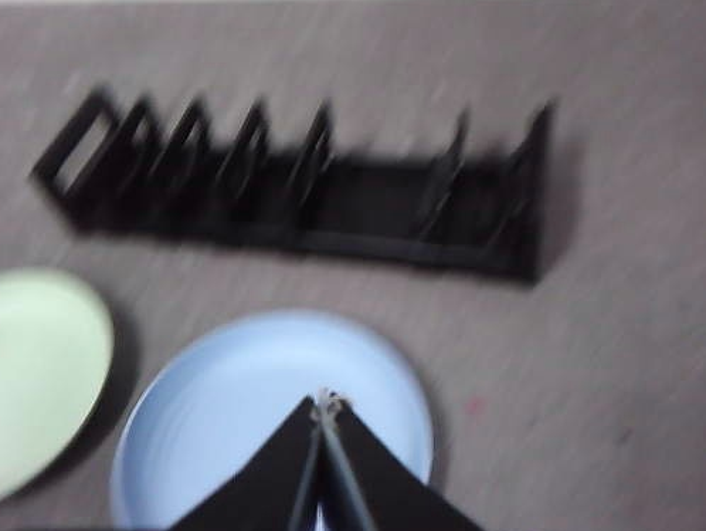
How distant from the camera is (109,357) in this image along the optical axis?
1.522 feet

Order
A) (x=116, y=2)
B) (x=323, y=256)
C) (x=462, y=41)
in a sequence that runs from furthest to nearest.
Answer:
(x=116, y=2), (x=462, y=41), (x=323, y=256)

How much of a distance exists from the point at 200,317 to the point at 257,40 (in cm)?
37.2

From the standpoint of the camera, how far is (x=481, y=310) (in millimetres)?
462

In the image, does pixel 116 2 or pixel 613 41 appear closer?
pixel 613 41

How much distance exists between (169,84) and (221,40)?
8.8 cm

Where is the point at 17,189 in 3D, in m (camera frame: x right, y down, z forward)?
(-0.330, -0.075, 0.622)

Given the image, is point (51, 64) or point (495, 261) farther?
point (51, 64)

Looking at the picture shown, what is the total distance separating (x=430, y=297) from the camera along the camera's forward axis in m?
0.48

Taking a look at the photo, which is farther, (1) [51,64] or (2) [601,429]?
(1) [51,64]

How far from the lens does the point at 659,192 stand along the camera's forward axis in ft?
1.65

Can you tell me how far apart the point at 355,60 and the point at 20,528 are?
0.52m

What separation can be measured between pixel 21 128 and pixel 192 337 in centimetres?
36.5

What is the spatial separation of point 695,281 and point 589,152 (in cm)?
14.3

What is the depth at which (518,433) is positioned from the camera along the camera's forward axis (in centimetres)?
40.1

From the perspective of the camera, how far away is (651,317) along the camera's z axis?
17.27 inches

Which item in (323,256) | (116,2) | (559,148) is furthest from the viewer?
(116,2)

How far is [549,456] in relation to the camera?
1.281 ft

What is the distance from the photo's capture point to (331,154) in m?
0.56

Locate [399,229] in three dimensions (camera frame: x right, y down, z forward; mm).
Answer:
(36, -29, 509)

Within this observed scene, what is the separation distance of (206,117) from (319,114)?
113mm

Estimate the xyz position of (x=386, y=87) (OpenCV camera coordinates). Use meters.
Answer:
(0.032, -0.175, 0.636)

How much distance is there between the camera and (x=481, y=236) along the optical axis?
1.589ft
